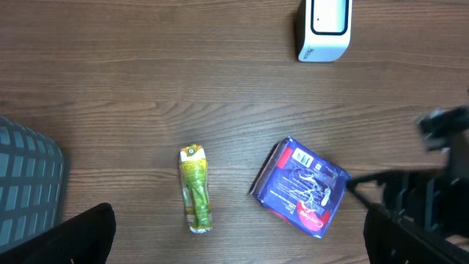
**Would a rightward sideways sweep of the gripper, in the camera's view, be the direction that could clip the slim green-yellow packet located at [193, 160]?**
no

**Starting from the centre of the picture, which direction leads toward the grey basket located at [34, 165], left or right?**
left

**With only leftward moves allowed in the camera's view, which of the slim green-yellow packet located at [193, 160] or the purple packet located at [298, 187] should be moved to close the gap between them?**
the purple packet

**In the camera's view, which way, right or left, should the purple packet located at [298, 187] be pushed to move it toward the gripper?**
left

